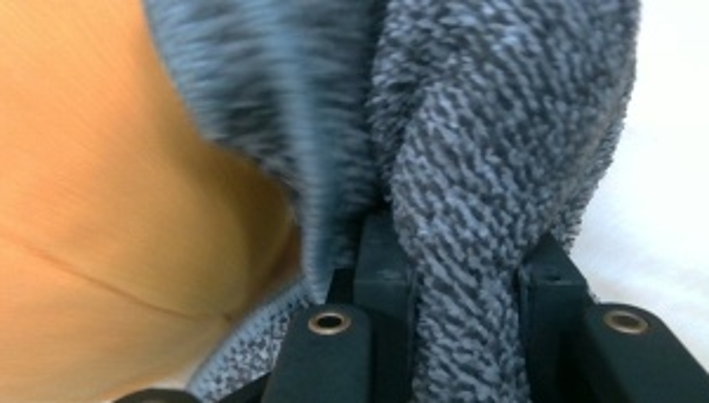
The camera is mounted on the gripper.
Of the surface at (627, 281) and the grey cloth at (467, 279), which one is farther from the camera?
The surface at (627, 281), it's more distant.
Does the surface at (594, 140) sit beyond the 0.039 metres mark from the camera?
yes
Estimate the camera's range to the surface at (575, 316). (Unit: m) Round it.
That's 0.07 metres.
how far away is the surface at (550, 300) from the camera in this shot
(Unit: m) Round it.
It's about 0.07 metres away.
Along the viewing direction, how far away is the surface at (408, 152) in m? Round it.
0.08 metres, roughly.
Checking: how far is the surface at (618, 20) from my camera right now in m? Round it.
Maybe 0.07 metres.
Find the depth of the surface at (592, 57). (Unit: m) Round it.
The surface at (592, 57) sits about 0.07 metres away.
